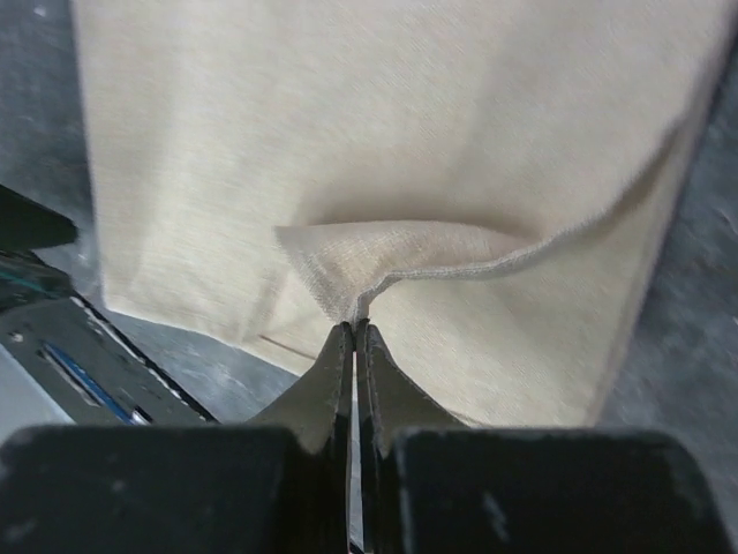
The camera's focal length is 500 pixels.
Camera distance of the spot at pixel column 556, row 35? 0.139 meters
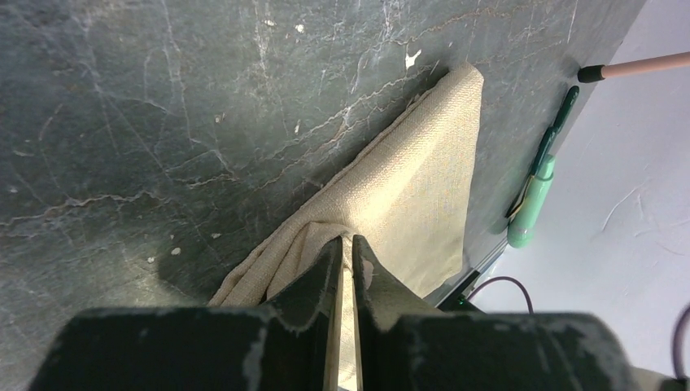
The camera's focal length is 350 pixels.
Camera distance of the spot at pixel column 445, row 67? 0.176 meters
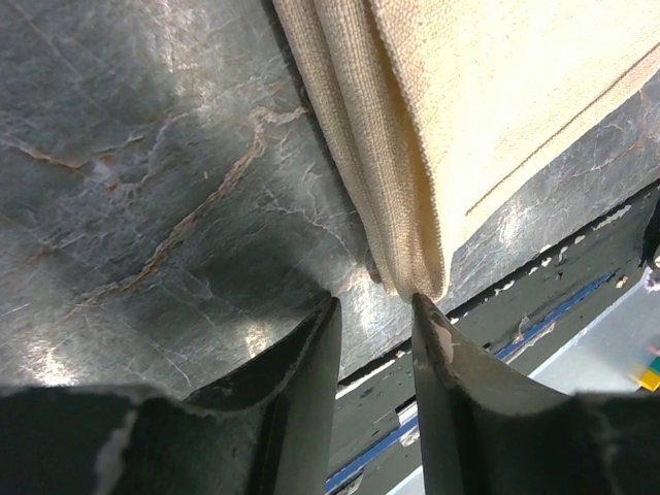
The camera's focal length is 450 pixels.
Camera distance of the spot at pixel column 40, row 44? 0.077 meters
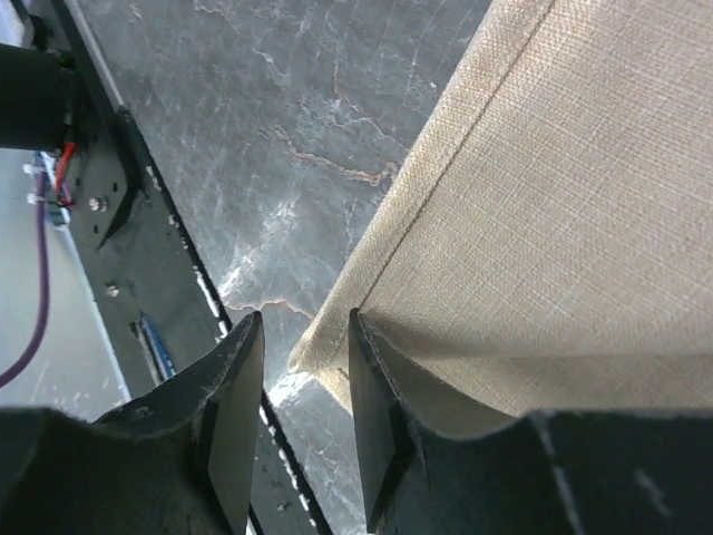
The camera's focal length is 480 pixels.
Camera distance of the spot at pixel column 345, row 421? 0.185 meters
